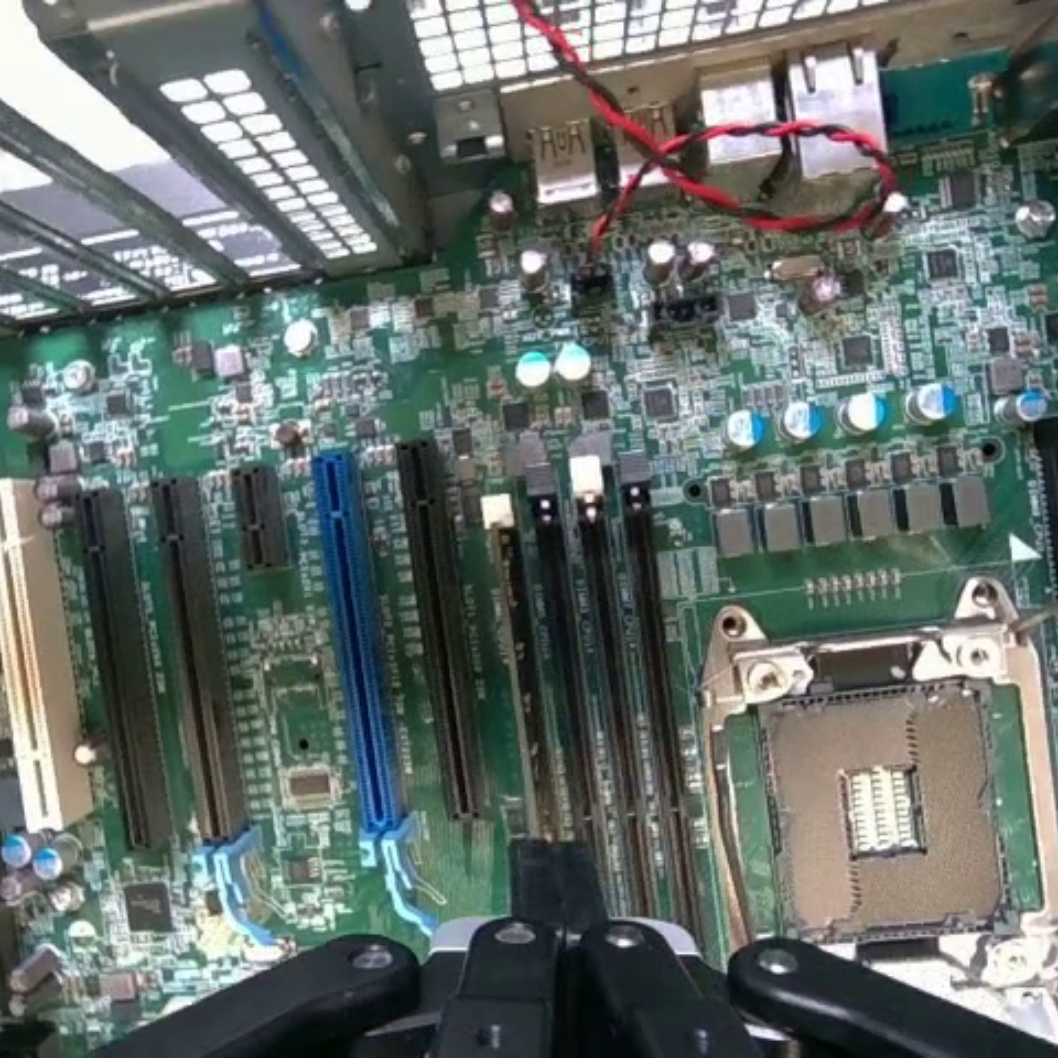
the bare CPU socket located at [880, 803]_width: 4.8 cm.
